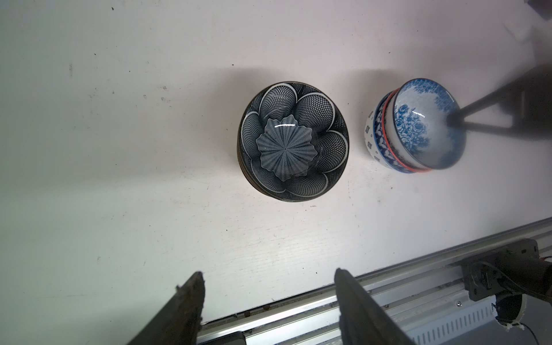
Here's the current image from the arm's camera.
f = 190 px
Q1. With 7 centimeters more along my pointing direction, would I still be short of the floral bowl at column 292, row 134?
A1. yes

Q2. Is the pointing axis of your fingers within 1 centimeter of the floral bowl at column 292, row 134?
A2. no

Q3. Does the blue patterned bowl at column 434, row 143 sit on the left-hand side of the gripper in this picture?
A3. no

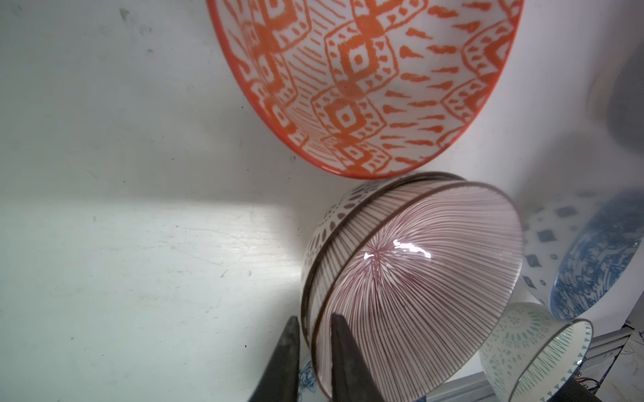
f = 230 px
Q4. With 10 centimeters more along my pointing direction, would I still be short of the orange geometric bowl at column 367, row 80?
A4. no

Q5. Does the orange geometric bowl at column 367, row 80 sit on the left-hand side of the gripper in this picture?
A5. no

